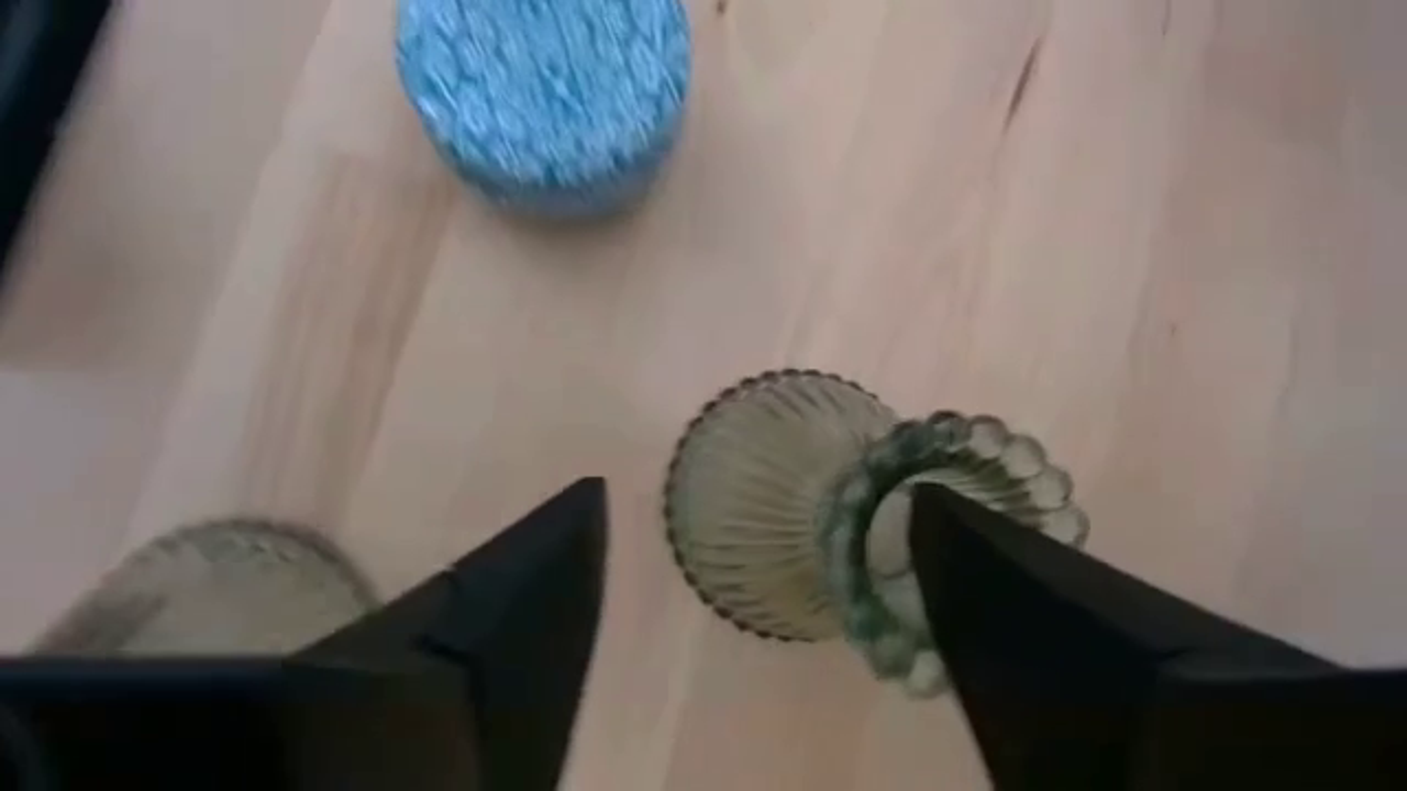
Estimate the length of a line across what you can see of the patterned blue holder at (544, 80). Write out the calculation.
True size: about 5.4 cm
Edge pixels: (416, 108), (682, 108)
Size in the image = 682 - 416 = 266 px
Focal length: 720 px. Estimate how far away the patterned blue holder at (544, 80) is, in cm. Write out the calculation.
Distance = focal length * true size / size in the image = 720 * 5.4 / 266 = 14.6 cm
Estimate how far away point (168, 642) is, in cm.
15.8
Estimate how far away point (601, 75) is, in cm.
14.7
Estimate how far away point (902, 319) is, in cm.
19.2
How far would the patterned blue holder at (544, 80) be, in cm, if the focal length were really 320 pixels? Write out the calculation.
Distance = focal length * true size / size in the image = 320 * 5.4 / 266 = 6.5 cm
